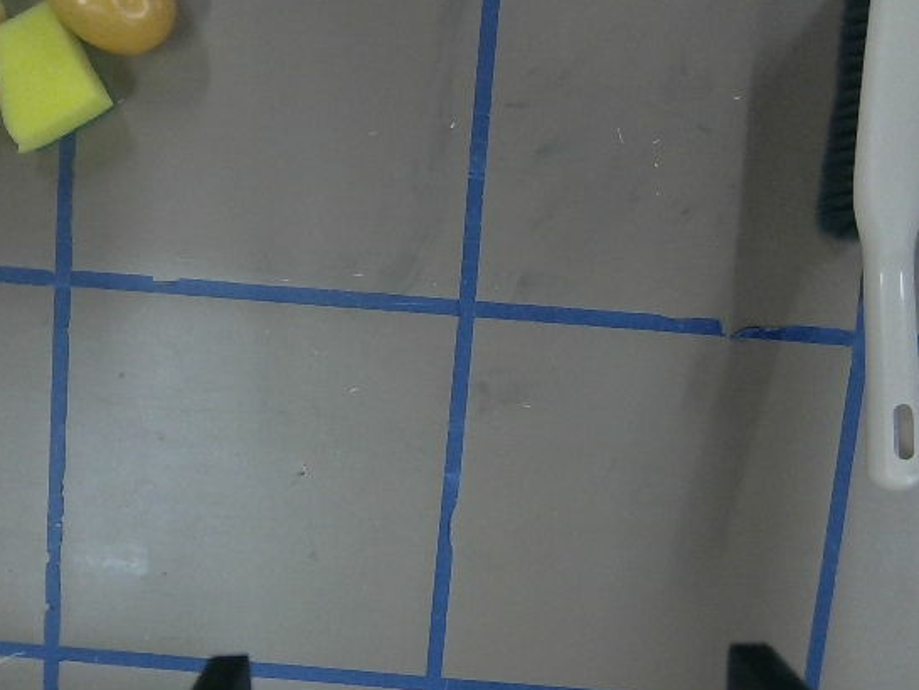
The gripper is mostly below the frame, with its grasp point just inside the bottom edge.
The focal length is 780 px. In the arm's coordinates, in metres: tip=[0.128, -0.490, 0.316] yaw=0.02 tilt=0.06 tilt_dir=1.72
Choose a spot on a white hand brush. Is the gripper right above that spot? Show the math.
White hand brush: pixel (894, 199)
Spot straight below the gripper: (454, 455)
Offset right in the picture ≈ 0.229 m
Offset up in the picture ≈ 0.139 m
Picture right, in the arm's axes = (cos(yaw), sin(yaw)) = (cos(0.02), sin(0.02)) = (1.000, 0.020)
Picture up, in the arm's axes = (-sin(yaw), cos(yaw)) = (-0.020, 1.000)
Move = offset right × picture right + offset up × picture up = 0.229 × (1.000, 0.020) + 0.139 × (-0.020, 1.000) = (0.226, 0.144) m
New position = tip + move = (0.128, -0.490) + (0.226, 0.144) = (0.354, -0.346) m
Length of the move = √(0.226² + 0.144²) = 0.268 m
Lined up (within 0.02 m)? 0.268 ≥ 0.02, so no
